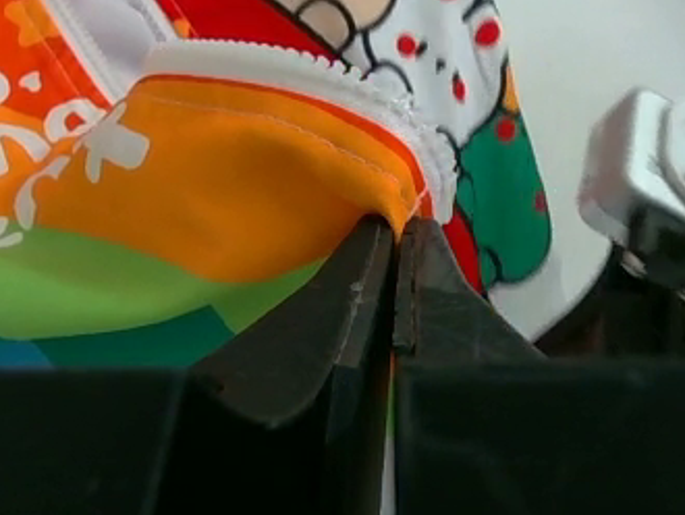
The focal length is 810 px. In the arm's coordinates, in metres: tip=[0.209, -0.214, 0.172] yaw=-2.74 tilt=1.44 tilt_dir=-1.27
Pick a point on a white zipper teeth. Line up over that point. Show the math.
White zipper teeth: pixel (337, 82)
Where the gripper would land: (120, 388)
Gap right in the picture ≈ -0.016 m (as if seen from straight overhead; perspective puts the point's pixel right of the landing spot)
Gap up in the picture ≈ 0.025 m
Picture right, in the arm's axes = (cos(yaw), sin(yaw)) = (cos(-2.74), sin(-2.74)) = (-0.920, -0.391)
Picture up, in the arm's axes = (-sin(yaw), cos(yaw)) = (0.391, -0.920)
Move = gap right × picture right + gap up × picture up = -0.016 × (-0.920, -0.391) + 0.025 × (0.391, -0.920) = (0.024, -0.017) m
New position = tip + move = (0.209, -0.214) + (0.024, -0.017) = (0.233, -0.231) m
Distance to move = √(0.024² + (-0.017)²) = 0.029 m
Lined up to begin with (within 0.02 m)? 0.029 ≥ 0.02, so no
